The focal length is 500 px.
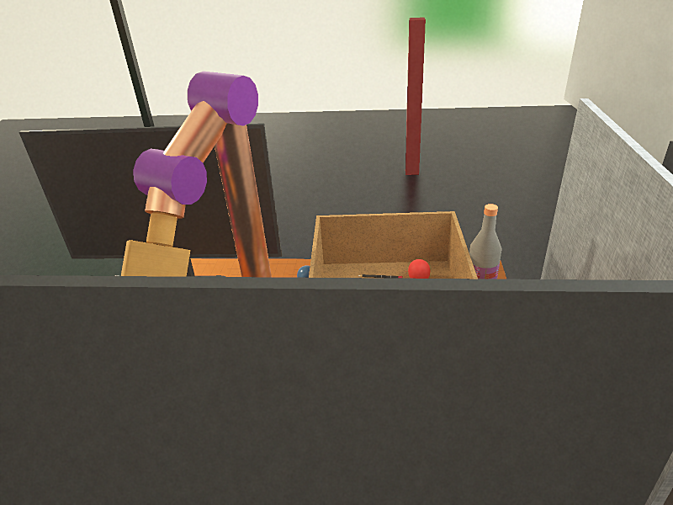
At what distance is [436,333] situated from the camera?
21.62 inches

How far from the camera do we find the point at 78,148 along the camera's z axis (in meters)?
1.211

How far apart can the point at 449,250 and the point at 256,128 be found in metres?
0.677

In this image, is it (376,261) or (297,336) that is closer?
(297,336)

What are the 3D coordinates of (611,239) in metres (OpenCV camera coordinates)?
(0.590, -0.028, 1.072)

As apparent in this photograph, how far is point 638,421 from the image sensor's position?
0.600 meters

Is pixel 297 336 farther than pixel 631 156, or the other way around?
pixel 631 156

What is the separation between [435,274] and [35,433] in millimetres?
1061

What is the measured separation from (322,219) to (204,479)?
84.6 cm

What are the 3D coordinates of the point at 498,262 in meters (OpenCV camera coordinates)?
(0.402, 0.024, 1.240)

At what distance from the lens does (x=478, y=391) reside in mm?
595

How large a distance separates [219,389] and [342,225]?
0.887 metres

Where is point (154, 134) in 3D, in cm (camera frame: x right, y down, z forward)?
(-43.0, -27.9, 117.9)

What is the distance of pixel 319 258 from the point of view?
1398 millimetres

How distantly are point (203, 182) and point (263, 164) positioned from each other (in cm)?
31.6

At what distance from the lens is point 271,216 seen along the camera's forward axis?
128.5 centimetres

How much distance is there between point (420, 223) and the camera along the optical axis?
4.770 ft

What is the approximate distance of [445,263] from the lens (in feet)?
4.974

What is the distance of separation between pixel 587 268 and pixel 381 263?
1.874 ft

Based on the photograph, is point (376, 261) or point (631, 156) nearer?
point (631, 156)

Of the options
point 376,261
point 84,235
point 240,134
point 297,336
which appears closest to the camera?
point 297,336

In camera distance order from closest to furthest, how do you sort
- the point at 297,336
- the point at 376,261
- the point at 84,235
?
the point at 297,336, the point at 84,235, the point at 376,261

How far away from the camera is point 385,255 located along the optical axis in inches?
59.82
